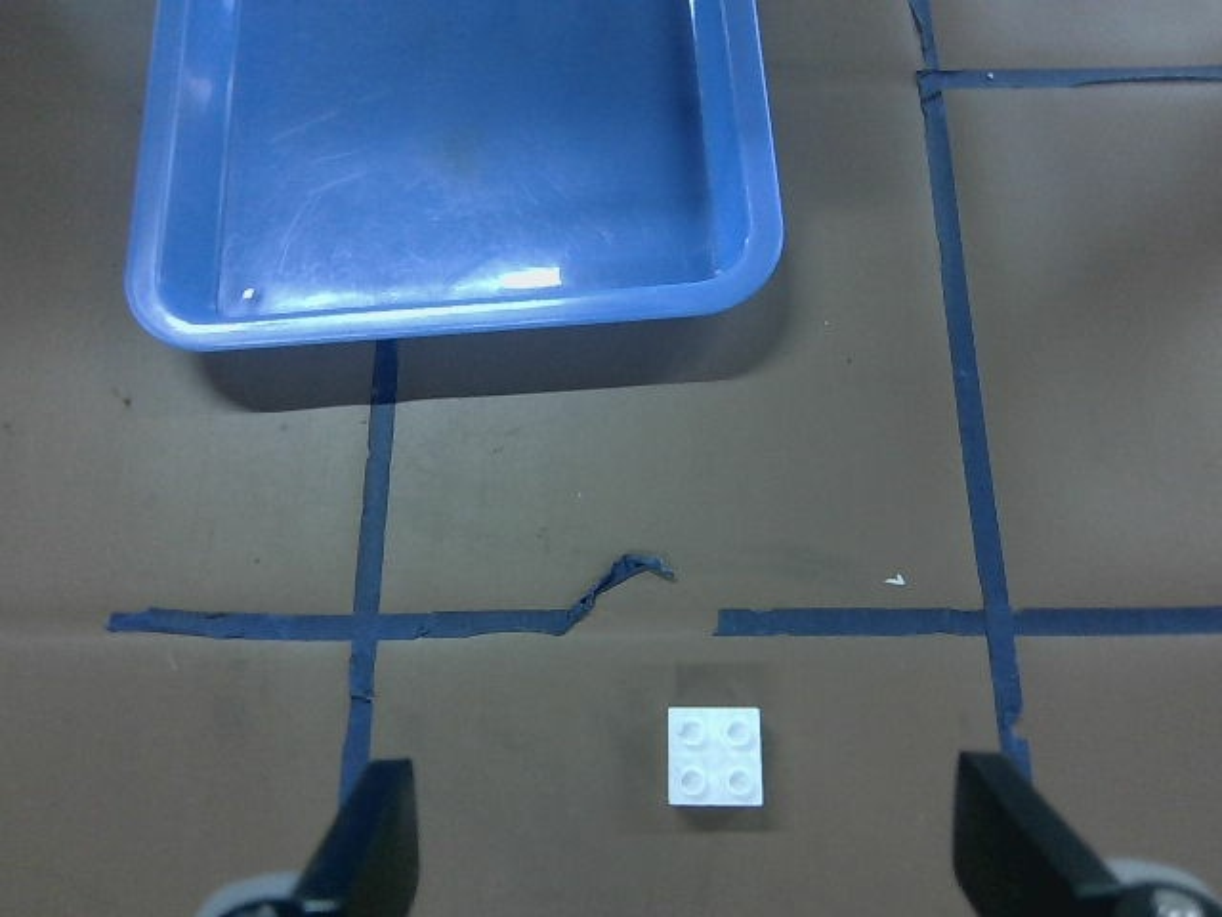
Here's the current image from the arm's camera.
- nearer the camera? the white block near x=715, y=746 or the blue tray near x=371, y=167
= white block
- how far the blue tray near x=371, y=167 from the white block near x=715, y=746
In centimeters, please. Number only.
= 28.6
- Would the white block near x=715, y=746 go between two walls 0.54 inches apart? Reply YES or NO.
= NO
